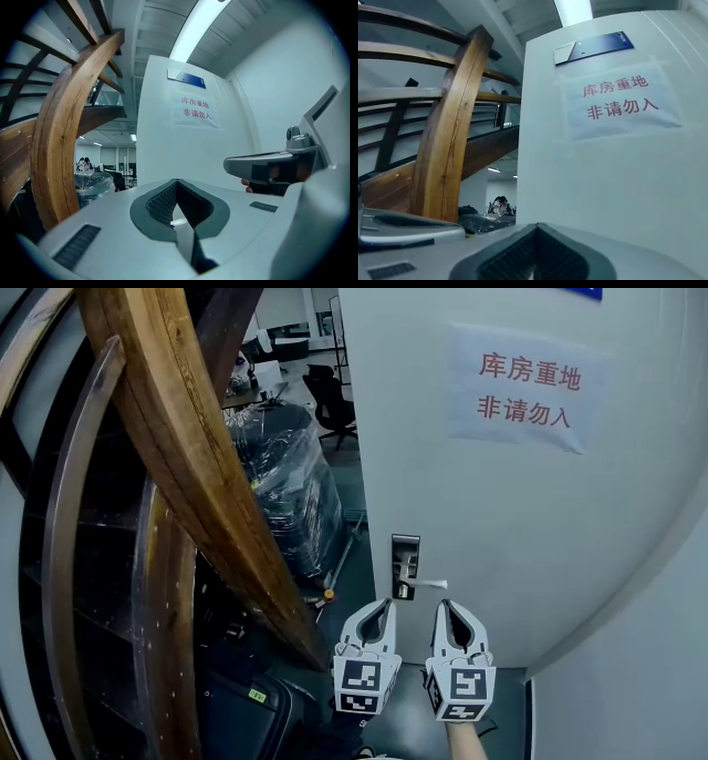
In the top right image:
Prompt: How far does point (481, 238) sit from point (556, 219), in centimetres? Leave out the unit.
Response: 27

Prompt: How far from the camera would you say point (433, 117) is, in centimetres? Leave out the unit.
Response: 53

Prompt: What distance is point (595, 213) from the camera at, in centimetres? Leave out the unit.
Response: 26

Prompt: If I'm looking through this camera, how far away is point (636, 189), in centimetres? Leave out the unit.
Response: 24

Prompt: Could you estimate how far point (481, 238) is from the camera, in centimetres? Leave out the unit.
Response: 7

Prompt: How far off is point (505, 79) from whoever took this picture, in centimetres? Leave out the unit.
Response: 111

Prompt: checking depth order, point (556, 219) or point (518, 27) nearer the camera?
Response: point (556, 219)

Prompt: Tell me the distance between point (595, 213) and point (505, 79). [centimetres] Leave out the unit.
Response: 114

